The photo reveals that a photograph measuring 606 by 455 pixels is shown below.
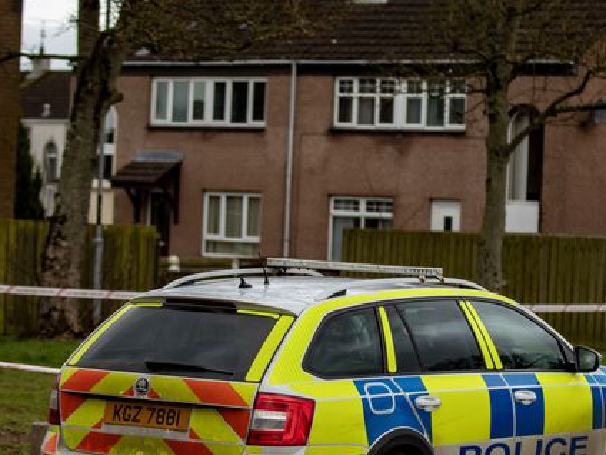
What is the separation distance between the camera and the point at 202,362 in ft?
31.5

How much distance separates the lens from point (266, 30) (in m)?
24.6

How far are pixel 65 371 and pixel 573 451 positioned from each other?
3.52 m

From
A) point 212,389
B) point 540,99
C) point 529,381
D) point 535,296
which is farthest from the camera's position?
point 540,99

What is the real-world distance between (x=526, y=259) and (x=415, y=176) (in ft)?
30.7

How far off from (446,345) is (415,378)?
0.52 m

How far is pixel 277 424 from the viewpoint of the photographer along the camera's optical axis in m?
9.30

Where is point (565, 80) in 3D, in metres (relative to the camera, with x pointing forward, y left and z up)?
(41.38, -6.28, 3.51)

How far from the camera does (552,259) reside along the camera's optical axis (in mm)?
33641

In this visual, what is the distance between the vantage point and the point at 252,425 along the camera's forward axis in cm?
929

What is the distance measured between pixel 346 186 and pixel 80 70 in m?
17.7

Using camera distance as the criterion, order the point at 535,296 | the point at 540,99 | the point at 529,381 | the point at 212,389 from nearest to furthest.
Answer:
the point at 212,389
the point at 529,381
the point at 535,296
the point at 540,99

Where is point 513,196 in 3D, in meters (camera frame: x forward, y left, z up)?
(42.43, -5.18, 0.76)

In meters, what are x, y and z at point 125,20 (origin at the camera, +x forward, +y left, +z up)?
(24.00, 2.44, 2.83)

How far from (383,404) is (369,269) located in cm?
175

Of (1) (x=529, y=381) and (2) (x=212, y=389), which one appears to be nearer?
(2) (x=212, y=389)

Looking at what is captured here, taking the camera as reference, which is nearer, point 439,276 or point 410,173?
point 439,276

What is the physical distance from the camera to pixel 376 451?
9706mm

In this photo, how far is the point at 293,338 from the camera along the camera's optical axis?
9.64 metres

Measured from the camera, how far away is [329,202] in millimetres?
44302

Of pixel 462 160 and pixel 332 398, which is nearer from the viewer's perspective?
pixel 332 398

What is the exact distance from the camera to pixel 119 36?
24756 mm

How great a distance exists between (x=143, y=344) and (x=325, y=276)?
1582 mm
